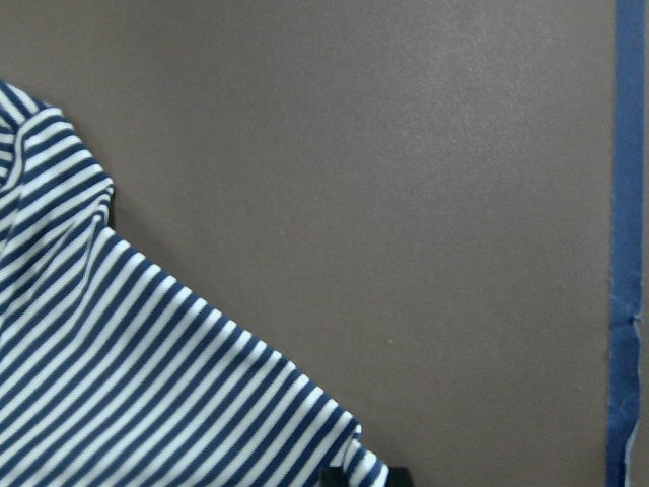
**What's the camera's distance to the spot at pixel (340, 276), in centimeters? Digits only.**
16.3

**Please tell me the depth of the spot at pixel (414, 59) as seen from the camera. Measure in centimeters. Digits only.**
17.0

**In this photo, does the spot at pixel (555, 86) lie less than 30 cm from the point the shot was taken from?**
Yes.

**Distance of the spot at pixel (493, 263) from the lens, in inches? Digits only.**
6.3

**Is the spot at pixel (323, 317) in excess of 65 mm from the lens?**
Yes.

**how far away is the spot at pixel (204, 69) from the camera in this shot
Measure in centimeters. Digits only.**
17.5

